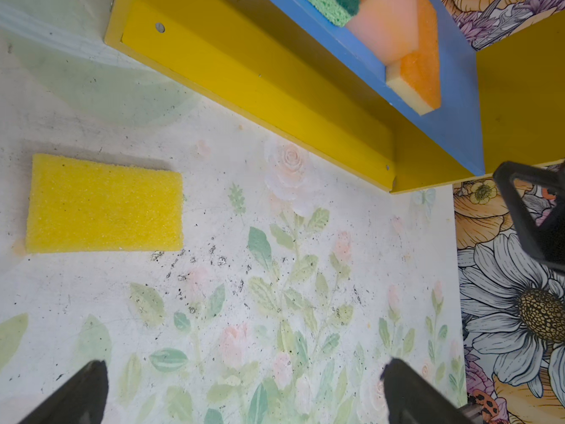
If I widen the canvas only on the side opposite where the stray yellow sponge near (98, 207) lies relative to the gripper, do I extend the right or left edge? right
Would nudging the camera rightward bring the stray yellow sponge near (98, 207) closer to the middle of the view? no
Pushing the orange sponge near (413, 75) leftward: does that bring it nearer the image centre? yes
